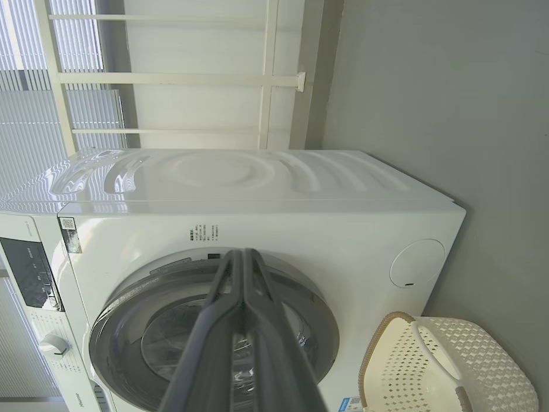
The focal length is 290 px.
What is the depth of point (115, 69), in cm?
87.9
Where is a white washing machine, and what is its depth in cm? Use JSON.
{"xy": [117, 231], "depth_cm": 43.1}
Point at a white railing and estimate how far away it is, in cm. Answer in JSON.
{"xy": [266, 81], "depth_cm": 90.1}
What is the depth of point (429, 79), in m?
0.545
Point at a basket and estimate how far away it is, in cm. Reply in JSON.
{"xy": [470, 384], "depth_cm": 35.1}
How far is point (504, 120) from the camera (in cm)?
40.4
